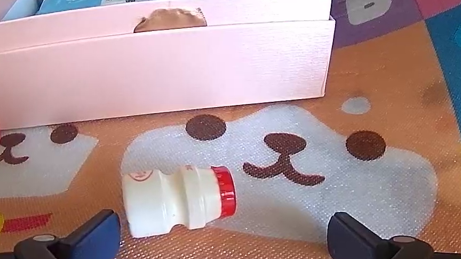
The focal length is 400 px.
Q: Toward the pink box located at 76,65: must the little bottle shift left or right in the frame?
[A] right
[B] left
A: B
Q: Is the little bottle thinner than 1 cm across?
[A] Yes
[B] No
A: B
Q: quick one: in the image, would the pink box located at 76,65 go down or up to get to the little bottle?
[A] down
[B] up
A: A
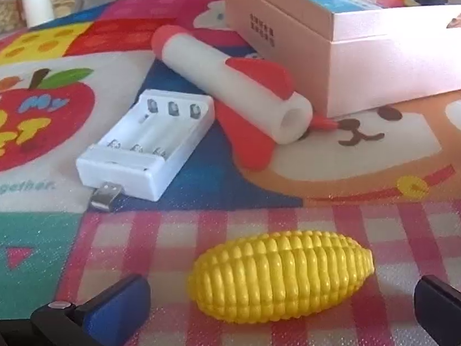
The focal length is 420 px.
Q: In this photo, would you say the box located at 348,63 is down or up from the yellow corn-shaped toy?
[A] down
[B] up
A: B
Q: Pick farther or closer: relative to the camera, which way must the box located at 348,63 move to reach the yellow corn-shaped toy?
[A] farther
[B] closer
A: B
